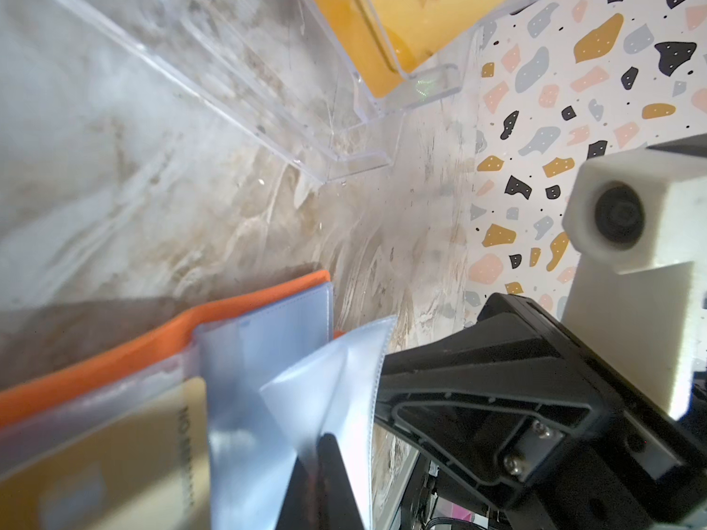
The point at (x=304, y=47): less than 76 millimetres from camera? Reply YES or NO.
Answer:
NO
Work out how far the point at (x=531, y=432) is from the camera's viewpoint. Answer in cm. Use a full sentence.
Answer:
The point at (x=531, y=432) is at a depth of 13.1 centimetres.
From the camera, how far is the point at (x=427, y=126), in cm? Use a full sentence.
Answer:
From the lens, the point at (x=427, y=126) is about 28.0 centimetres away.
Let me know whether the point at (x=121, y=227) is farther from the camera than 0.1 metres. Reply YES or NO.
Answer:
NO
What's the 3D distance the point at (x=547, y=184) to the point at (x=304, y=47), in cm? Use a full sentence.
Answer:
The distance from the point at (x=547, y=184) to the point at (x=304, y=47) is 58.6 centimetres.
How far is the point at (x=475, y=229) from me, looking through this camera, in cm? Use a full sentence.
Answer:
The point at (x=475, y=229) is at a depth of 64.5 centimetres.
